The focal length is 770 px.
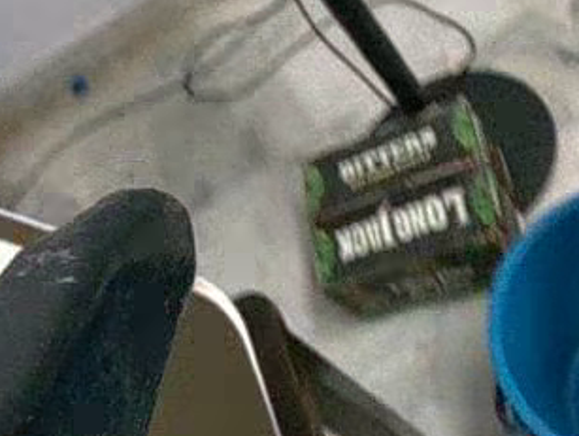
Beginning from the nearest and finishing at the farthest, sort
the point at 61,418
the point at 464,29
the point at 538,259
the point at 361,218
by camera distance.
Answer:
the point at 61,418 → the point at 538,259 → the point at 361,218 → the point at 464,29

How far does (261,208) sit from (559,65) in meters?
0.468

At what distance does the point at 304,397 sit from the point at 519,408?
20.6 cm

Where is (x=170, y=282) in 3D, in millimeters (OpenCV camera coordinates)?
(-14, 8, 96)

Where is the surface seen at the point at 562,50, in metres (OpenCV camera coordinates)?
(0.380, -0.234, 1.028)

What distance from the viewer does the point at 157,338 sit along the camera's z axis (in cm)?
9.3

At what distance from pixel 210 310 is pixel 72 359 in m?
0.370

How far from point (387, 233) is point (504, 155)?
0.210m

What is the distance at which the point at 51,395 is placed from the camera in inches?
2.55

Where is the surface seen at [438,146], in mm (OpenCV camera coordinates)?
(172, -83, 875)

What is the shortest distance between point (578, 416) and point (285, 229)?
1.561ft

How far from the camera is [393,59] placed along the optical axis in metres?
0.876

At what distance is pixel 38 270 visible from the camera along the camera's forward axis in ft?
0.242

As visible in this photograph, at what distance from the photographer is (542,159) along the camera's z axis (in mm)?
941

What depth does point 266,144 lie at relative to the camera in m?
1.187

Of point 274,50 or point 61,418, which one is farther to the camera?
point 274,50

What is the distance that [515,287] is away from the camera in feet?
2.316

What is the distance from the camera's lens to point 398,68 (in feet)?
2.911

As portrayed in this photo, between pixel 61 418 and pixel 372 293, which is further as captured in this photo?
pixel 372 293

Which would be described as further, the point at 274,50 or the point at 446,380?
the point at 274,50

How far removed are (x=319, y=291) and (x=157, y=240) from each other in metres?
0.943

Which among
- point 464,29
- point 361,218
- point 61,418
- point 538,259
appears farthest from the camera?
point 464,29

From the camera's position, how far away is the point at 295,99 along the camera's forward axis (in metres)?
1.212
